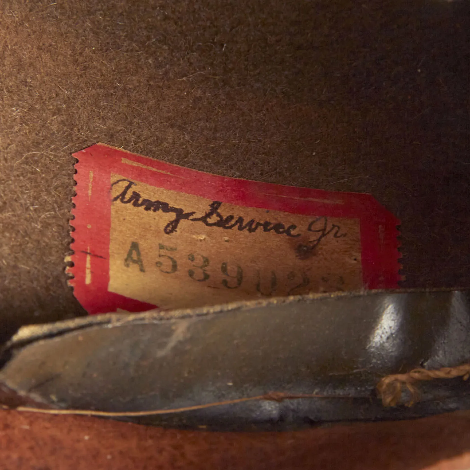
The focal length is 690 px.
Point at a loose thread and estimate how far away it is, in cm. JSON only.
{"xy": [174, 410], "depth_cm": 8.2}
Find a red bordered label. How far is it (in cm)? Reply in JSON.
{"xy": [215, 238], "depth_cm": 11.1}
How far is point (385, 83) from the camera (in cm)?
12.1
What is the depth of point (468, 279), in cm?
11.7
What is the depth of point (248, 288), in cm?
10.8
